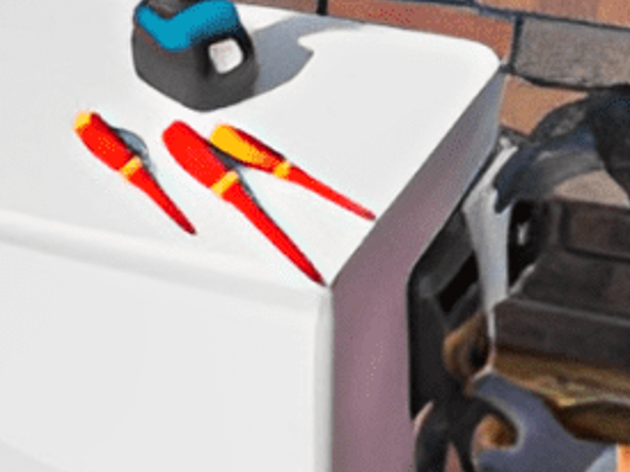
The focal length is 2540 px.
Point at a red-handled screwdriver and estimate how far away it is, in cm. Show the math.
Location: (230, 189)
Opposite edges: (168, 127), (324, 282)
Span in pixels = sqrt((324 - 168)^2 + (282 - 127)^2) = 220 px
Physical span: about 20.0 cm
Depth = focal length * physical span / span in pixels = 2540 * 20.0 / 220 = 230.9 cm
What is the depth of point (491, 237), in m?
2.45
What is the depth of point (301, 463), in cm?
225.8
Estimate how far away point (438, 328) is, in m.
2.38
